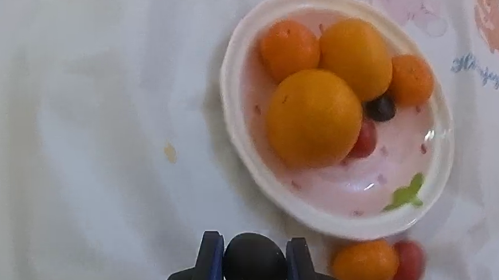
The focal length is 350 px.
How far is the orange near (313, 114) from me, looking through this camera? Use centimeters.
Approx. 20.2 cm.

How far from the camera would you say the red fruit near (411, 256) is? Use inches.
Approx. 9.0 in.

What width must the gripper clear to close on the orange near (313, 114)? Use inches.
Approx. 2.3 in.

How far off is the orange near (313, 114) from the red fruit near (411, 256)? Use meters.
Approx. 0.127 m.

